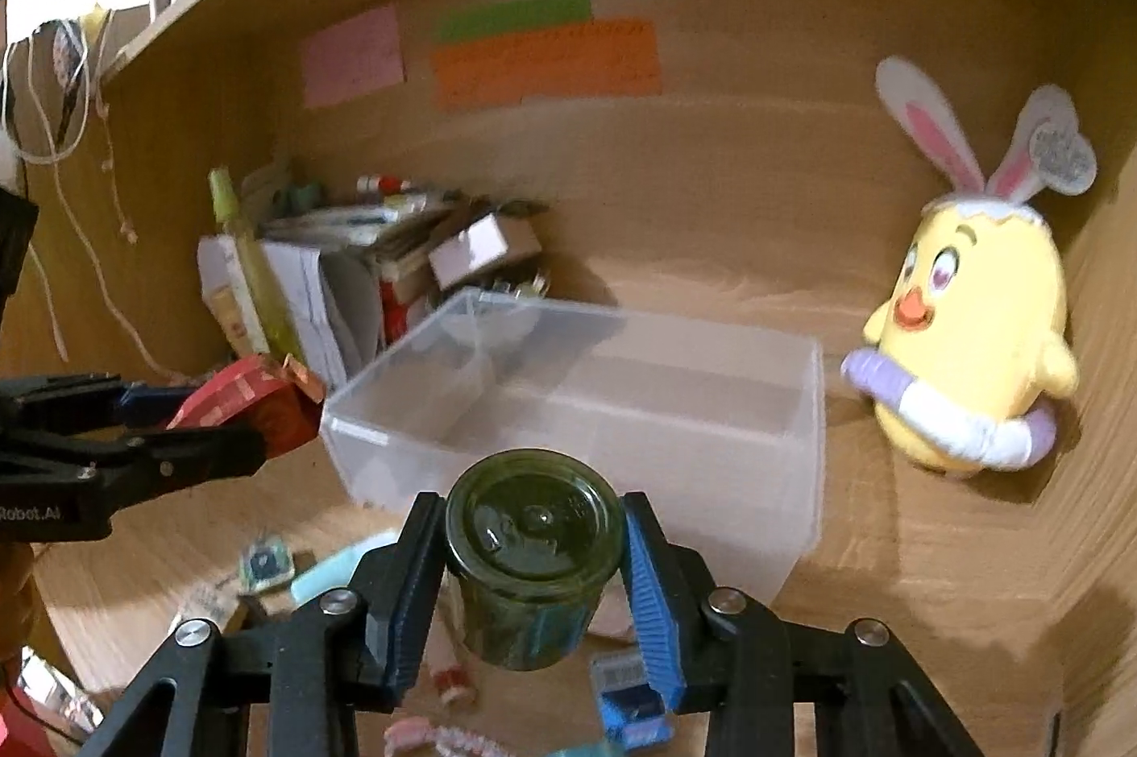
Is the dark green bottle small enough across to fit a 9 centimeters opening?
yes
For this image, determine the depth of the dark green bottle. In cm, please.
11.1
